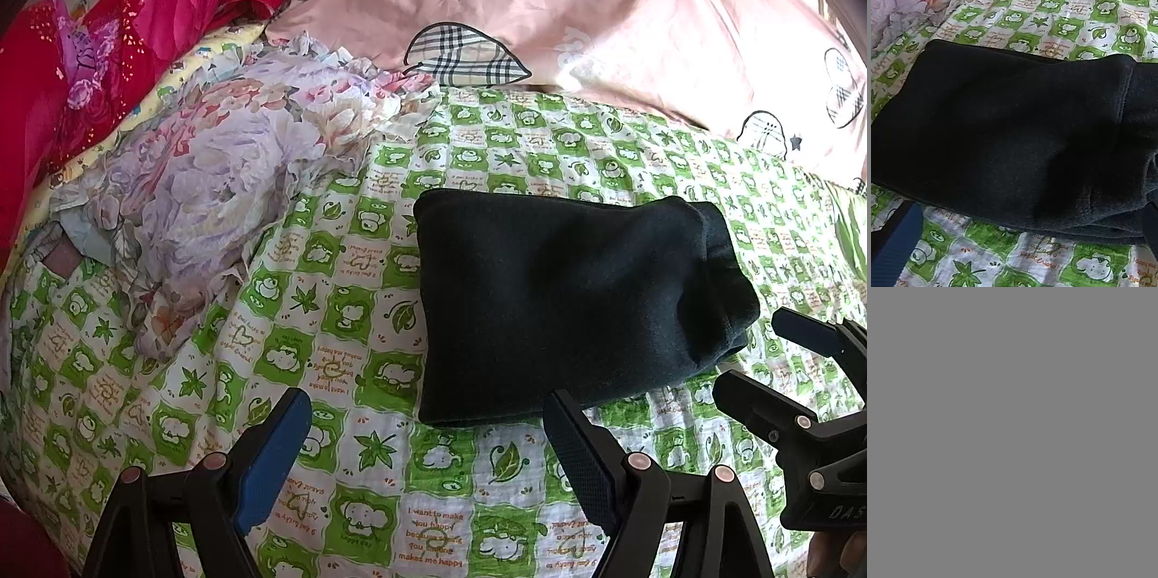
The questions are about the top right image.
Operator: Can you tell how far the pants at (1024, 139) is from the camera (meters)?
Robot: about 0.178 meters
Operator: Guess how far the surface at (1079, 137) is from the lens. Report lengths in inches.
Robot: about 6.7 inches
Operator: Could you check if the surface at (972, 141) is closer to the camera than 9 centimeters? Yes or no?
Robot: no
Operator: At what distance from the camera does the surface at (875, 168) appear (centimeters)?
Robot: about 19.7 centimeters
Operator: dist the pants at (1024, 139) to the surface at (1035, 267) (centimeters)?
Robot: about 9.1 centimeters
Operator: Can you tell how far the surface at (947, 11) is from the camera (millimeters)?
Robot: about 385 millimeters
